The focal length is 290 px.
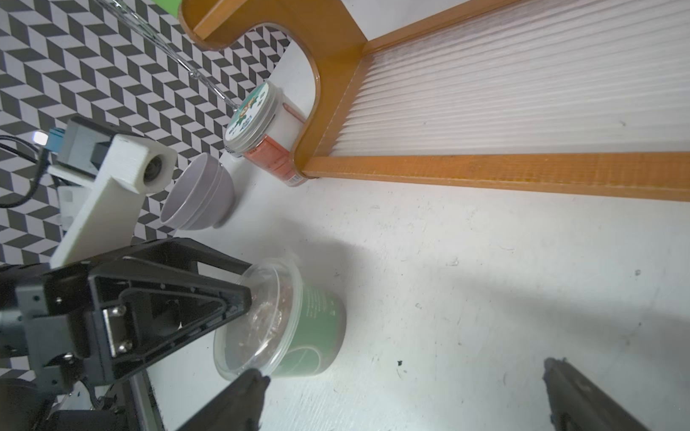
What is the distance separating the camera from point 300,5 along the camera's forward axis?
0.978 feet

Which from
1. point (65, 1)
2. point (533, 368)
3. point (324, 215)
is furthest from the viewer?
point (65, 1)

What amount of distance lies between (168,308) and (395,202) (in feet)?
0.572

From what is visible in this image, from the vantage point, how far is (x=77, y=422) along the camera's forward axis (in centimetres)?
35.7

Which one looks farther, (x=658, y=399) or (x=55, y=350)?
(x=55, y=350)

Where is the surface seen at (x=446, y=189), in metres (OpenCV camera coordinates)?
(0.076, -0.018, 0.202)

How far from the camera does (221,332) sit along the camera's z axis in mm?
209

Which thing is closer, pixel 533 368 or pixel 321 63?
pixel 533 368

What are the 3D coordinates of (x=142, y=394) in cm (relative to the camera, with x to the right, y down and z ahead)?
(-23.2, 19.4, 36.8)

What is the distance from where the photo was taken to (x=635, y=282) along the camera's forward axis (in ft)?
0.370

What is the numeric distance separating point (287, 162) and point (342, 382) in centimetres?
22.4

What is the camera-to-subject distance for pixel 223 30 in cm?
25.2

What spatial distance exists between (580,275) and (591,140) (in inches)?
2.83

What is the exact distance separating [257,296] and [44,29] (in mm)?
623

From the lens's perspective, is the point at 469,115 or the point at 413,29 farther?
the point at 413,29

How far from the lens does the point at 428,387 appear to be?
0.516ft

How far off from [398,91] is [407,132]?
0.205ft

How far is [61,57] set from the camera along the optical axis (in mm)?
540

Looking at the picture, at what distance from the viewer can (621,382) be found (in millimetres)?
104

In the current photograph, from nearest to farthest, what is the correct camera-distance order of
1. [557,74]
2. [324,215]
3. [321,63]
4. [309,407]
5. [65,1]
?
[557,74] → [309,407] → [324,215] → [321,63] → [65,1]

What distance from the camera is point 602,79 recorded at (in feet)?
0.493

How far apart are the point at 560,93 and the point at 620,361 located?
0.476ft

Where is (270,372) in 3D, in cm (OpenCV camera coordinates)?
(-4.2, 8.6, 17.6)
